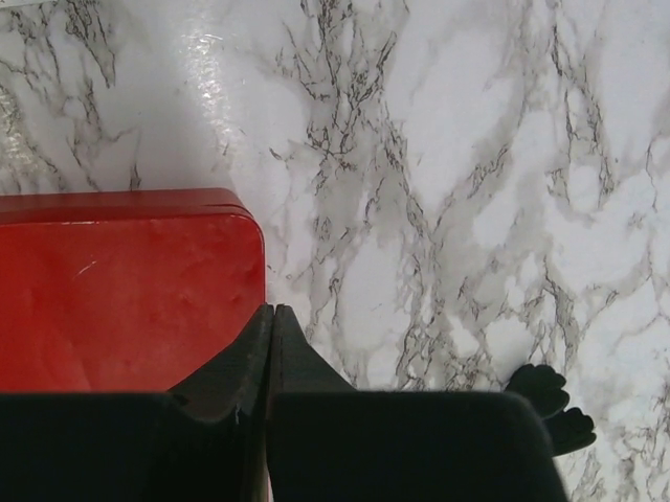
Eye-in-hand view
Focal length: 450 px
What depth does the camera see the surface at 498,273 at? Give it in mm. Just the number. 329
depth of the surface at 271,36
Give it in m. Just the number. 0.237
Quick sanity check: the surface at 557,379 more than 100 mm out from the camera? Yes.
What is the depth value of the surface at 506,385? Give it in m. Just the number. 0.361
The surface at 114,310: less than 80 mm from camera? No.
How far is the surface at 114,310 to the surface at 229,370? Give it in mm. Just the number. 121
